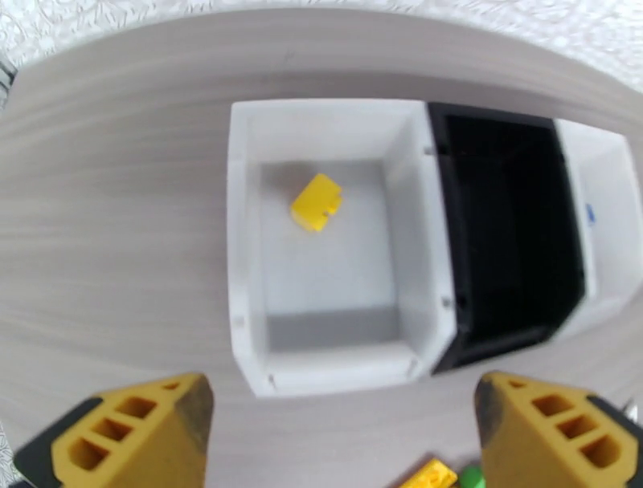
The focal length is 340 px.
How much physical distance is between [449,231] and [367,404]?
0.493ft

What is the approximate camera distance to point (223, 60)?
0.894 ft

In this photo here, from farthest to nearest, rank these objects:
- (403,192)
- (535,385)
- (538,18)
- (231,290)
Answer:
(538,18)
(403,192)
(231,290)
(535,385)

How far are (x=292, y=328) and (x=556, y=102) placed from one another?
1.272ft

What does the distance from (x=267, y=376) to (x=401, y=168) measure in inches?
6.47

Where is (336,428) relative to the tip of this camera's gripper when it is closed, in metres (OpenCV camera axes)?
(-0.002, 0.105, 0.142)

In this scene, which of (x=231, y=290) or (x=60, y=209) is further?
(x=60, y=209)

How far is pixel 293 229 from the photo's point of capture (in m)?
0.252

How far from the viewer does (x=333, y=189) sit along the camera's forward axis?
22.8 cm

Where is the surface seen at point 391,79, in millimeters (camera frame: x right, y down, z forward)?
(52, -143, 288)

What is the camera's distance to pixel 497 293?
26.2 cm

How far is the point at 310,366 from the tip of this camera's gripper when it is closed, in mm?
116

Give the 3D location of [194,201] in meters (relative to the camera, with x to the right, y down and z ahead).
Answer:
(-0.112, -0.025, 0.249)

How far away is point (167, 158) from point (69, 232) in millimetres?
120

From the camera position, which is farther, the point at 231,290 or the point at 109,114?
the point at 109,114

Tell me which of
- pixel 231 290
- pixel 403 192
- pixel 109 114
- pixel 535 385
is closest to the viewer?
pixel 535 385

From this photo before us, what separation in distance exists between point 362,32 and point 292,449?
38.7 cm

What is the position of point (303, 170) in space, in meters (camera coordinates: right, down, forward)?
(-0.025, -0.049, 0.261)

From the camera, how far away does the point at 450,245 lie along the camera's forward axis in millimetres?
185

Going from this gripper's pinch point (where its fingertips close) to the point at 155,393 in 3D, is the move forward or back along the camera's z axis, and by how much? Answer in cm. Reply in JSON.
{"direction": "back", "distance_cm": 2.0}

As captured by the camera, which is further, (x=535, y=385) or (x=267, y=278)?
(x=267, y=278)

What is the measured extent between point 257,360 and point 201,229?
119 mm

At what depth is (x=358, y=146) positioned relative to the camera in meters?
0.244

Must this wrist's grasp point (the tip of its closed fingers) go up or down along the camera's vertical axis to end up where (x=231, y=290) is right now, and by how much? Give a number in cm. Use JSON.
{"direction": "up", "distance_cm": 1.9}

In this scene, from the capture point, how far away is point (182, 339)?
0.230 m

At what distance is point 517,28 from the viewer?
1.085ft

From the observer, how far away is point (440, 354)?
196 mm
